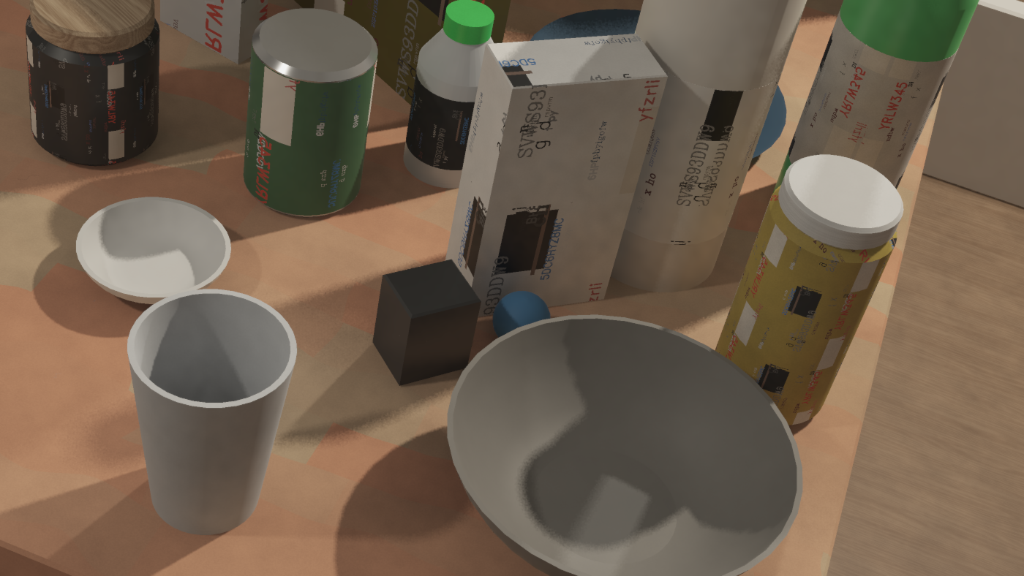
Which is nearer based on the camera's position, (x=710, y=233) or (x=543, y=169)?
(x=543, y=169)

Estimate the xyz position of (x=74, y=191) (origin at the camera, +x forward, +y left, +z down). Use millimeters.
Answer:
(923, 267, -59)

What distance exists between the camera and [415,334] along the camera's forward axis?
0.824m

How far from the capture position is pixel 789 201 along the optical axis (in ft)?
2.588

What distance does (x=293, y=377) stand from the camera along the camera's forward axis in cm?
84.0

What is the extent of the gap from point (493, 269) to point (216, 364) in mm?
191

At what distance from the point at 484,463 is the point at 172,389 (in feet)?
0.539

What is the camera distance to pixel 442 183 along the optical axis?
983 mm

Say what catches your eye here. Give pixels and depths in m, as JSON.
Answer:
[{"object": "bowl", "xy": [153, 248], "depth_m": 0.891}, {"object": "jar", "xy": [810, 279], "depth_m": 0.796}]

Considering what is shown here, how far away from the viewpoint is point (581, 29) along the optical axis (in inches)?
44.46

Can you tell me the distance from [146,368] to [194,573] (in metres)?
0.103

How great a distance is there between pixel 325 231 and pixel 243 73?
0.556 ft

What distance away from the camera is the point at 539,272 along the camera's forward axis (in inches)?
35.14

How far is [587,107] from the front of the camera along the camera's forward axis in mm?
814

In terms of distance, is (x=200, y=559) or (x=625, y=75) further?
(x=625, y=75)

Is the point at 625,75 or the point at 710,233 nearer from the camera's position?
the point at 625,75

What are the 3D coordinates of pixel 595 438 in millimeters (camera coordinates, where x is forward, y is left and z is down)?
(838, -46, 83)

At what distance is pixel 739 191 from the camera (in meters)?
0.920
